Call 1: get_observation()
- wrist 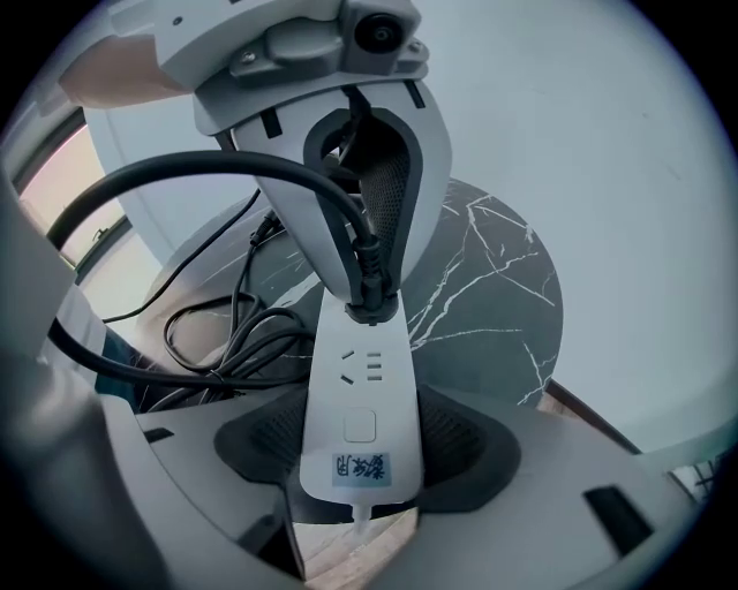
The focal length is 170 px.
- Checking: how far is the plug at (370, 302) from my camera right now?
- About 10.2 centimeters
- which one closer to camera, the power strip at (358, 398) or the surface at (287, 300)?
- The power strip at (358, 398)
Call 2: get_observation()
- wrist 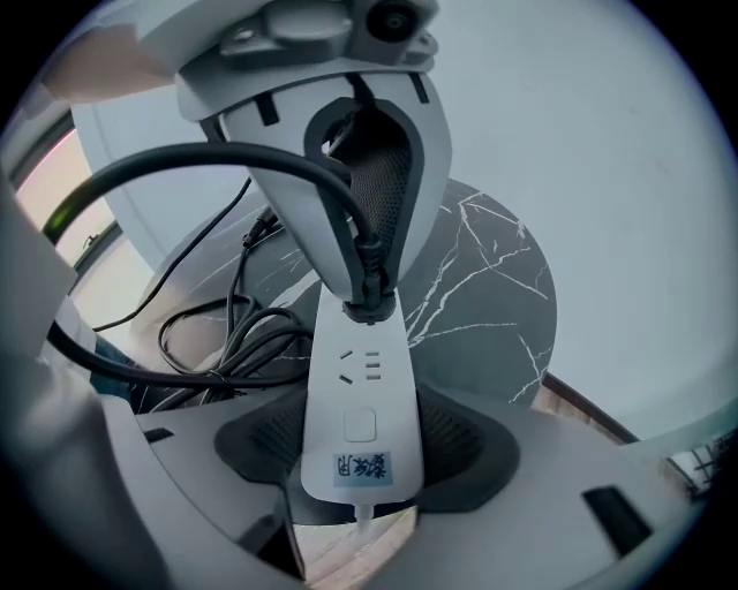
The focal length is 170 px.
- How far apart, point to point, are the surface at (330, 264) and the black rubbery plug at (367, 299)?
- About 3.2 centimeters
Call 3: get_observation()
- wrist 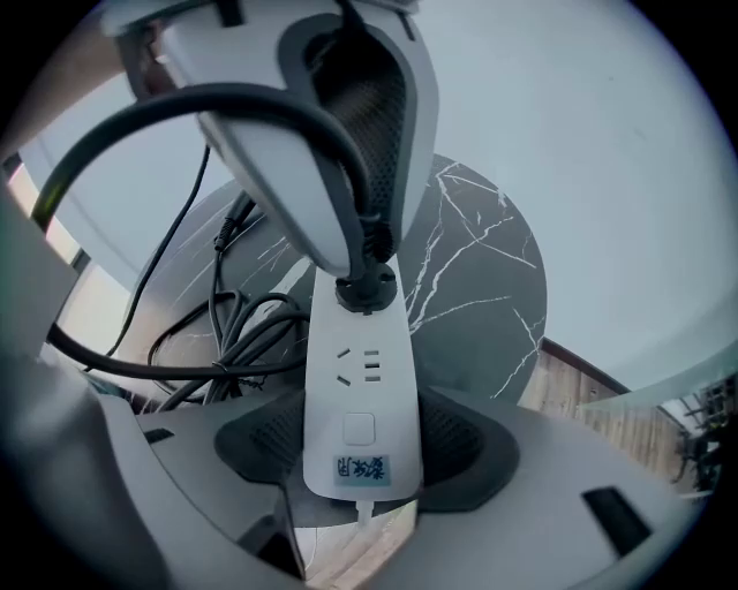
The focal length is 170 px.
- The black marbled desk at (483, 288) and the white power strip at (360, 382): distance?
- About 13.1 centimeters
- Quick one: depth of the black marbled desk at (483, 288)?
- About 13.9 centimeters
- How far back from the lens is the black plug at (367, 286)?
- About 9.1 centimeters
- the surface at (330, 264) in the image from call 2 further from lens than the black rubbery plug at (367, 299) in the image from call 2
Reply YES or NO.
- NO
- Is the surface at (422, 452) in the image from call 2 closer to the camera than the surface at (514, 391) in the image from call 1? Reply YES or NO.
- YES
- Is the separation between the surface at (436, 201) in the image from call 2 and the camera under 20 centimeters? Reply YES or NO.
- YES
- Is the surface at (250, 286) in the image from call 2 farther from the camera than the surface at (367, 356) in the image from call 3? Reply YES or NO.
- YES
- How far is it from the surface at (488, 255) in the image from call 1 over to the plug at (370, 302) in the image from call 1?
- About 16.7 centimeters
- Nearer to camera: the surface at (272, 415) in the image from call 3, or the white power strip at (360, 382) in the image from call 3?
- The surface at (272, 415) in the image from call 3
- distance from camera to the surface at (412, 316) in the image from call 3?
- About 13.1 centimeters
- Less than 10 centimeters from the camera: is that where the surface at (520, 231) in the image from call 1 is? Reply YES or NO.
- NO
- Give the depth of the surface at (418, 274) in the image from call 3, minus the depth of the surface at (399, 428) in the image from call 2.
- 8.0 centimeters
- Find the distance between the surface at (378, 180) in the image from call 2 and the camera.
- About 8.5 centimeters
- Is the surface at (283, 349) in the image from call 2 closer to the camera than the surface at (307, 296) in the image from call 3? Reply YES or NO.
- YES
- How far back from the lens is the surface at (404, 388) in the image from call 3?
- About 8.1 centimeters
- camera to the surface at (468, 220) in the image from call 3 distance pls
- About 18.9 centimeters
